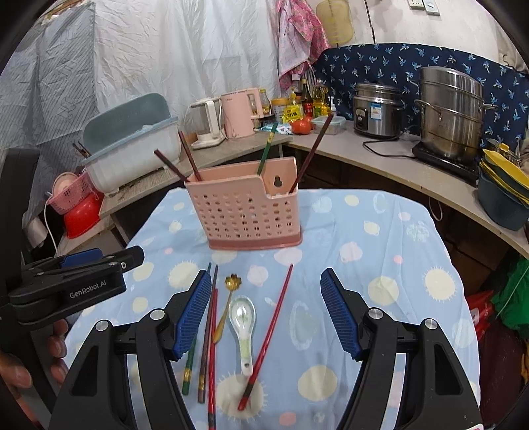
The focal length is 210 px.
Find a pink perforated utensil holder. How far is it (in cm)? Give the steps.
Position in the image: (246, 215)
Edge pixels: (196, 213), (298, 200)
Span in the image = √((298 − 196)² + (213 − 200)²) = 103 px
Physical span ≈ 18.1 cm
Distance from the camera = focal length × physical span / span in the image = 210 × 18.1 / 103 = 36.9 cm
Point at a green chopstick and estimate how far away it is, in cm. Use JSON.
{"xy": [189, 367], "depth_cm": 20.8}
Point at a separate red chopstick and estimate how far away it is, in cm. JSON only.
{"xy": [268, 335], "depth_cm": 24.3}
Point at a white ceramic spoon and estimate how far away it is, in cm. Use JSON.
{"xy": [243, 324], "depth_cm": 25.8}
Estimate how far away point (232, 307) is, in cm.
27.4
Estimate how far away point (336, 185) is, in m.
0.884
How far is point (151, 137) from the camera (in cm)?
60.3
